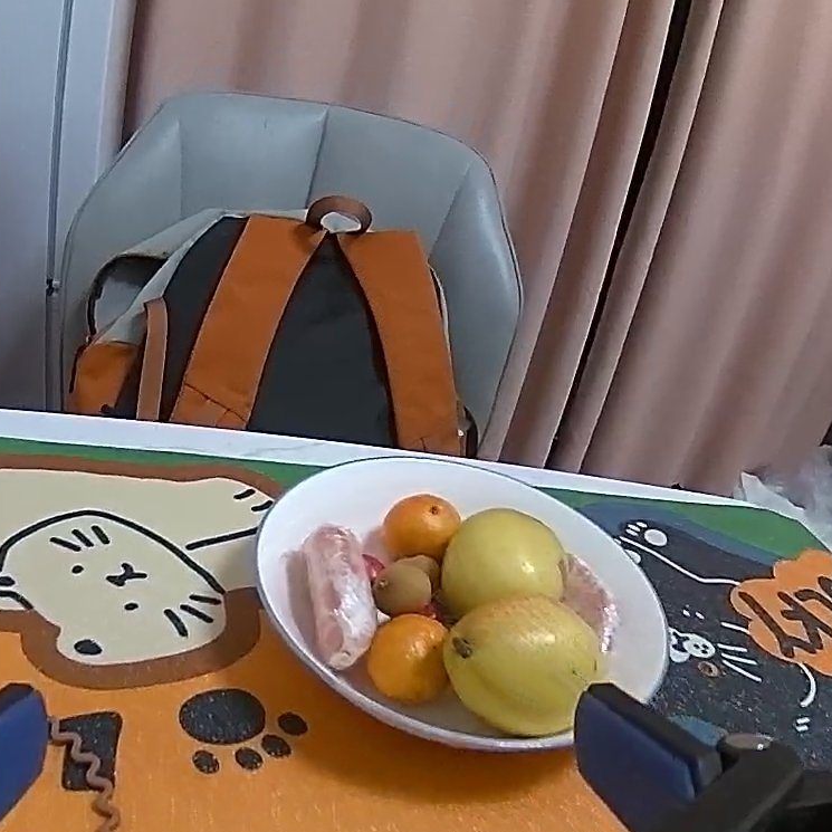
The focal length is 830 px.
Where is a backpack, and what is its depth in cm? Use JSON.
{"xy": [239, 322], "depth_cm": 75.8}
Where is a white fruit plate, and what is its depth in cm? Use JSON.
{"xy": [356, 493], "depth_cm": 45.7}
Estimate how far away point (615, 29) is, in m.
1.316
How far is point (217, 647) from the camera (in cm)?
38.9
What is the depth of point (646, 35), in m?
1.323
